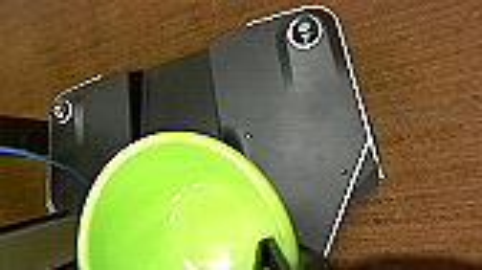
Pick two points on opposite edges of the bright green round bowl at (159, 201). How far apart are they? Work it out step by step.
Actual size: about 10.4 cm
Endpoints: (87, 201), (279, 201)
Apparent size = 279 - 87 = 192 px
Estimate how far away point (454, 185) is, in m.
0.54
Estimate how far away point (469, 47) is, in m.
0.54
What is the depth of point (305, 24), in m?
0.41
